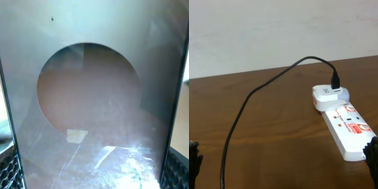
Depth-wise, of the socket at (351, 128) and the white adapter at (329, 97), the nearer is the socket.
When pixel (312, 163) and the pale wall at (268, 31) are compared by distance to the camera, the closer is pixel (312, 163).
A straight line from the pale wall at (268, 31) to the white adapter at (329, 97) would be 32.6 cm long.
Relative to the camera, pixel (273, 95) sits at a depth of 46.0 cm.
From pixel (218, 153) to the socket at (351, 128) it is 24.2 cm.
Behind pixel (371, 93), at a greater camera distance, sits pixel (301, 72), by 13.9 cm.
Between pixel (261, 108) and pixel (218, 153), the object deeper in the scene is pixel (261, 108).
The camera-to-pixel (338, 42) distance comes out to 59.8 cm.
